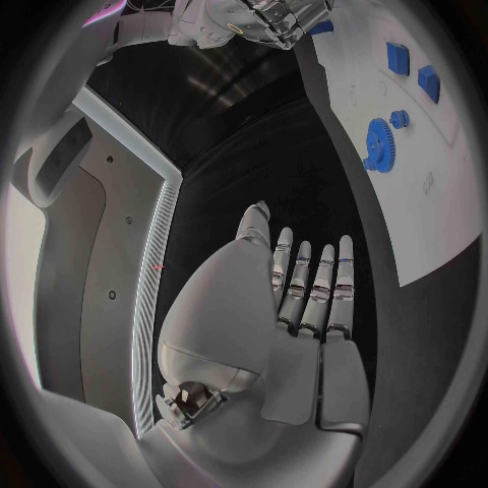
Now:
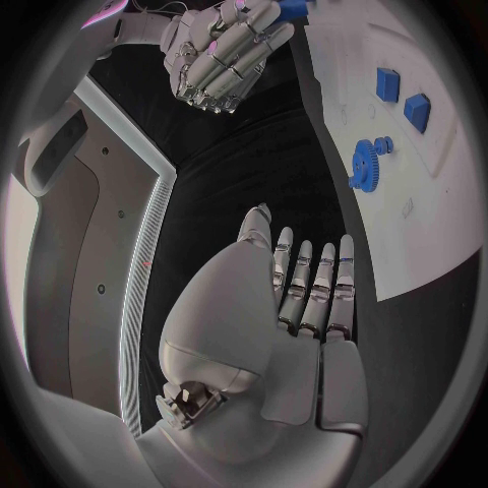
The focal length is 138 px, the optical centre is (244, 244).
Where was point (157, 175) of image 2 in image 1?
[162, 179]
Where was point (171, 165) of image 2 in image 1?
[176, 168]
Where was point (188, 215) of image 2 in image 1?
[196, 215]
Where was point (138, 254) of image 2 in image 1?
[147, 259]
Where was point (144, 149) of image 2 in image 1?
[148, 155]
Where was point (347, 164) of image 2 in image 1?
[358, 146]
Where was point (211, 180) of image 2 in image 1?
[217, 179]
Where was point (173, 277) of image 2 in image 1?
[183, 278]
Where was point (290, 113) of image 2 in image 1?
[292, 105]
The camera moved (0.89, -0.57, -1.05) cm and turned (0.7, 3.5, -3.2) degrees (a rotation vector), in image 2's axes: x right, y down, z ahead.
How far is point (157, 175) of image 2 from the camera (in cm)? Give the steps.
Match in image 1: (162, 179)
Lens distortion: too large to triangulate
Estimated depth: about 140.3 cm
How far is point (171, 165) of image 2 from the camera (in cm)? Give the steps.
Match in image 1: (176, 168)
Lens distortion: too large to triangulate
Estimated depth: about 156.8 cm
